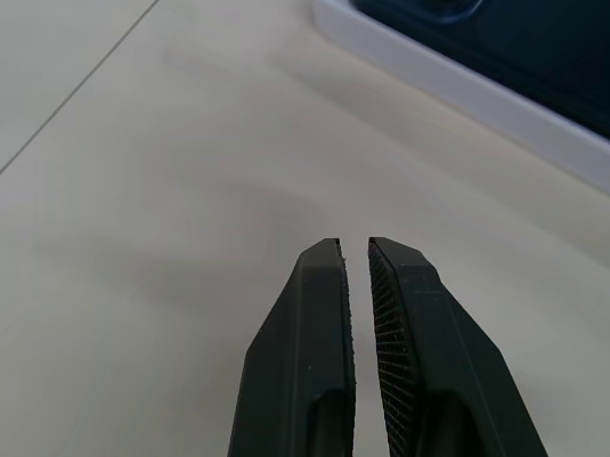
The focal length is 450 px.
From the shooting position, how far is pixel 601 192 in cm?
13.6

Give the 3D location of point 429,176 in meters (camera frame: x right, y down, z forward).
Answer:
(0.040, -0.017, 0.142)

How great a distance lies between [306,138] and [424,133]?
0.039 m

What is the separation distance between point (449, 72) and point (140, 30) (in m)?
0.123

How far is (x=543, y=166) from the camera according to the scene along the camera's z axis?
140 millimetres

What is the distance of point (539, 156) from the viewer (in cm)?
14.1

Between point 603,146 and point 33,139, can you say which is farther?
point 33,139

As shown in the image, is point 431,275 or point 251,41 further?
point 251,41

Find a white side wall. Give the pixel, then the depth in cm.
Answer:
(494, 107), 13.8 cm

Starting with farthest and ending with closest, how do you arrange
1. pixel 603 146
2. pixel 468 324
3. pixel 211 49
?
pixel 211 49 > pixel 603 146 > pixel 468 324

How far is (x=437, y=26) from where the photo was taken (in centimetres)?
13.7

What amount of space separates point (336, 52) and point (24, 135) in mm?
123

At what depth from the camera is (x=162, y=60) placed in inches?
6.80

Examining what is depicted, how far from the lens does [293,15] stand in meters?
0.168

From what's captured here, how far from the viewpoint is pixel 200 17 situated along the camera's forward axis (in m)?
0.176

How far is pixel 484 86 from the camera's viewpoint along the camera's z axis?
13.5 centimetres

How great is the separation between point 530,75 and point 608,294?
68mm

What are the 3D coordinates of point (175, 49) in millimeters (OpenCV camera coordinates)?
(-51, -70, 173)
